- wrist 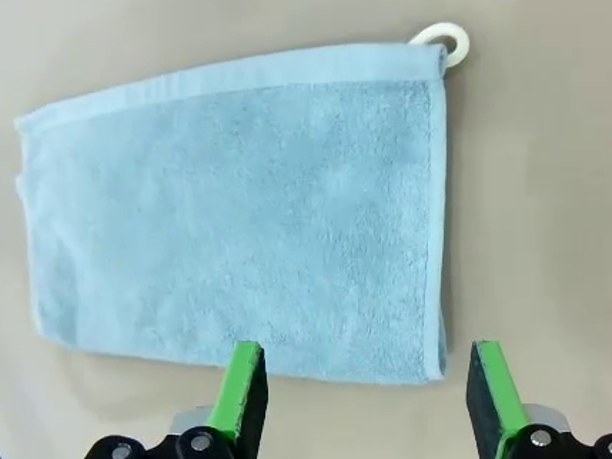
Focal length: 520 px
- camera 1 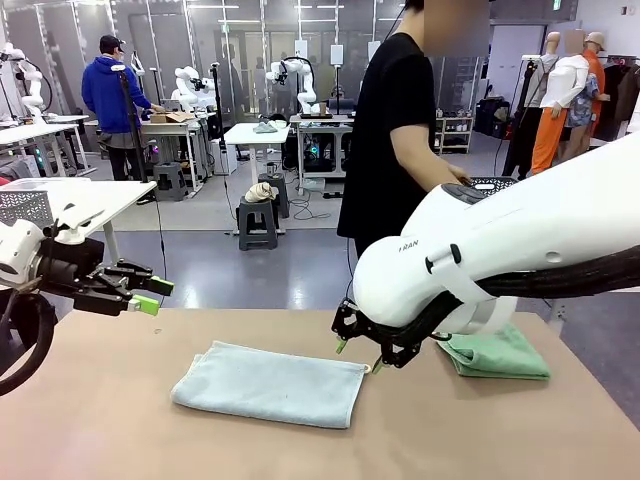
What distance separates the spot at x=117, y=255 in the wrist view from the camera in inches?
Around 14.4 inches
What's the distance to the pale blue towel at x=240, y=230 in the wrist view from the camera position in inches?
Around 11.9 inches
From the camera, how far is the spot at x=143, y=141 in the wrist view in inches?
Around 12.7 inches
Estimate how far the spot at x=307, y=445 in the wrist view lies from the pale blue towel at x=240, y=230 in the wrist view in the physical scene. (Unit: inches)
Around 6.0 inches
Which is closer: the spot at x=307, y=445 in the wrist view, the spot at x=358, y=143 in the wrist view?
The spot at x=358, y=143 in the wrist view
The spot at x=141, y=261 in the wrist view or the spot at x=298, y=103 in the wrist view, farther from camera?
The spot at x=141, y=261 in the wrist view
